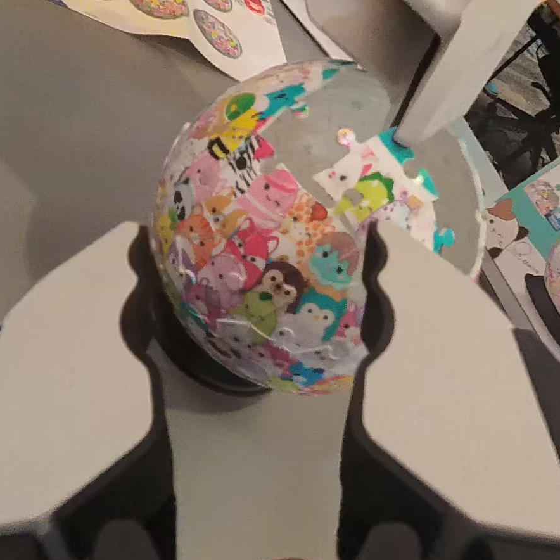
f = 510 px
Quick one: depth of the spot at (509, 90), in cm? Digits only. 351.3
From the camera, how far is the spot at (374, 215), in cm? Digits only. 15.0
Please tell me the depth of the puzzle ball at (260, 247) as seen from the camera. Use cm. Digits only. 15.0
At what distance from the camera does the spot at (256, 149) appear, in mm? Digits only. 152
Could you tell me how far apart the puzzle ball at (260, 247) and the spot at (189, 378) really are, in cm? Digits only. 9.6
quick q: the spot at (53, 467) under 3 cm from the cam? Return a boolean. False
